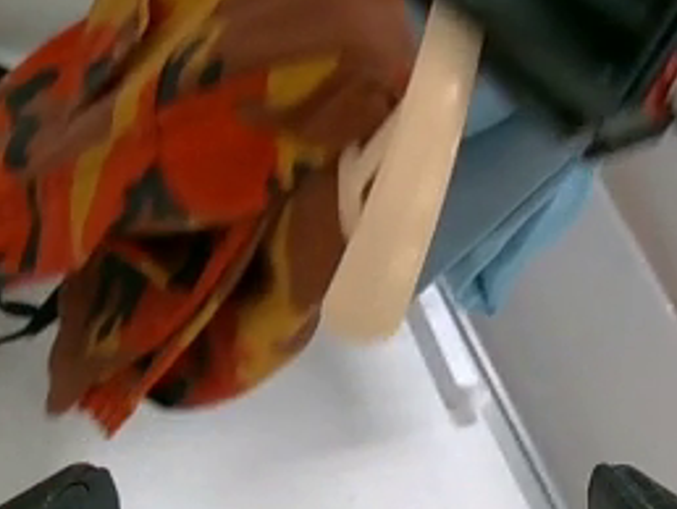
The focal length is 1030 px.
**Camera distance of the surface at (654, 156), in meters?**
approximately 0.881 meters

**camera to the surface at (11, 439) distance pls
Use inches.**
approximately 23.9 inches

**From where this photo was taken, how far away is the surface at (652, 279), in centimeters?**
approximately 86.7 centimeters

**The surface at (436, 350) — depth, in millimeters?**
approximately 860 millimeters

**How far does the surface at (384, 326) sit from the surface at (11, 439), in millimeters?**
approximately 369 millimeters

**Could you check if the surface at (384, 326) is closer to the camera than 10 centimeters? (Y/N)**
N

